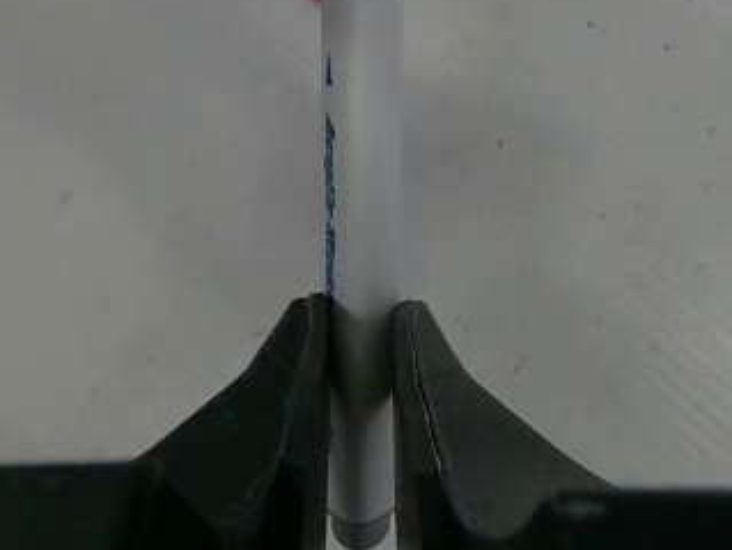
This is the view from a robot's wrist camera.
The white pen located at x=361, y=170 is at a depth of 13.7 cm.
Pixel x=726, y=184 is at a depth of 25.4 cm.
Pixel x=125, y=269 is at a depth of 29.5 cm.
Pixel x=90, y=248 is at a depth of 29.9 cm.
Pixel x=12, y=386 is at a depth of 29.6 cm.
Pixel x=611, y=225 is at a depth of 26.0 cm.
